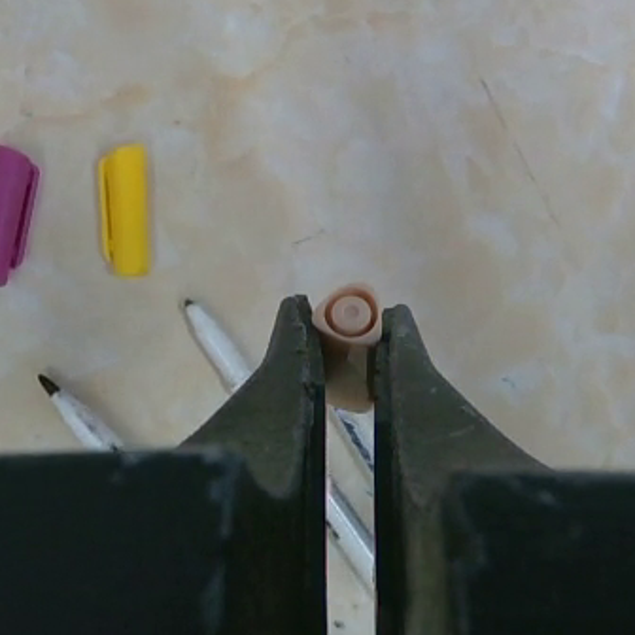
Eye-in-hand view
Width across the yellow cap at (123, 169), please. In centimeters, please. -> ~1.5 cm
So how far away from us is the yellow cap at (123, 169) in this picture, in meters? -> ~0.234 m
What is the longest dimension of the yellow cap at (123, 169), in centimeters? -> ~4.1 cm
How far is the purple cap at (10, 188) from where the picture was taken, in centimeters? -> ~22.1 cm
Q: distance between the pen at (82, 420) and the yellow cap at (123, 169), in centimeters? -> ~7.8 cm
